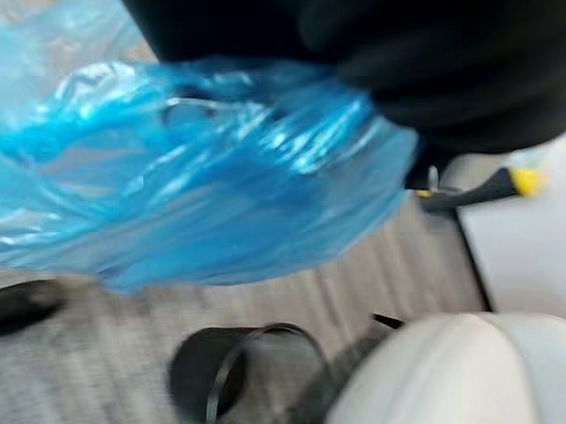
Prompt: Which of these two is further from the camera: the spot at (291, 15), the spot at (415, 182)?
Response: The spot at (415, 182)

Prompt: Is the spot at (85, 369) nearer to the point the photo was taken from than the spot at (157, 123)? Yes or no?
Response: No

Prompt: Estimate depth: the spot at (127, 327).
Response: 56.1 centimetres

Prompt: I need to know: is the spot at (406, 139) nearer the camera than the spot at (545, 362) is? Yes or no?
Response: Yes

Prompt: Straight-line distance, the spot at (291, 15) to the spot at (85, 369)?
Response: 64.5 centimetres

